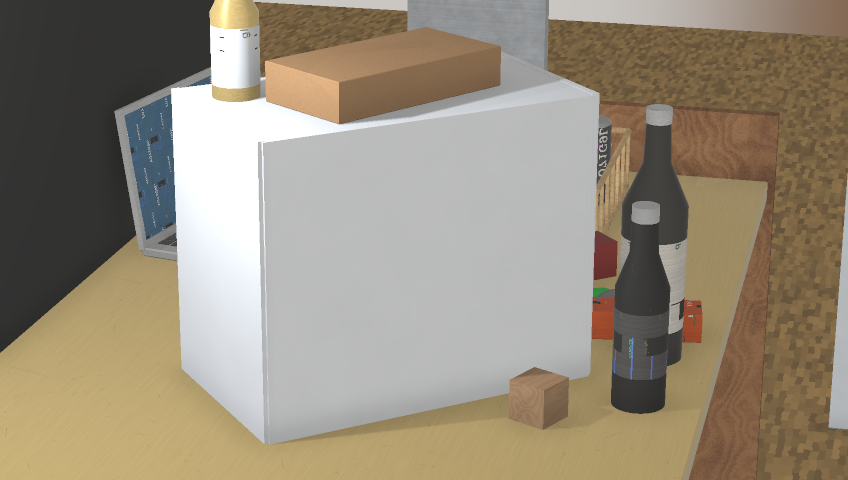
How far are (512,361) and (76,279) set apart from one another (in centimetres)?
63.6

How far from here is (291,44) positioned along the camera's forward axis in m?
6.635

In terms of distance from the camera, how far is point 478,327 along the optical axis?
7.417ft

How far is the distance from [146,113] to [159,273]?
0.731ft

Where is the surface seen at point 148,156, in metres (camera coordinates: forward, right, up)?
(2.739, -0.367, 0.111)

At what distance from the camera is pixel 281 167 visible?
2085 millimetres

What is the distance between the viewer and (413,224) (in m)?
2.181

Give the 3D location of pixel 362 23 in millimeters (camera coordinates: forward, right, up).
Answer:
(6919, -207, 729)

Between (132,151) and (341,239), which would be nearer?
(341,239)

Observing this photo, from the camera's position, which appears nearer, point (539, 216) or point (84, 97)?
point (539, 216)

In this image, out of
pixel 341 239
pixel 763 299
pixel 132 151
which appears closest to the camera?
pixel 341 239

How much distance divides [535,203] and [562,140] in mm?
75

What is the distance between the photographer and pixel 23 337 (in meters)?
2.459

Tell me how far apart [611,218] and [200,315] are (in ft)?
2.549

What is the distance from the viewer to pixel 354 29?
6836 mm

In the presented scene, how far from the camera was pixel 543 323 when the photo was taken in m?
2.302

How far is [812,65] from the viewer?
640.8cm
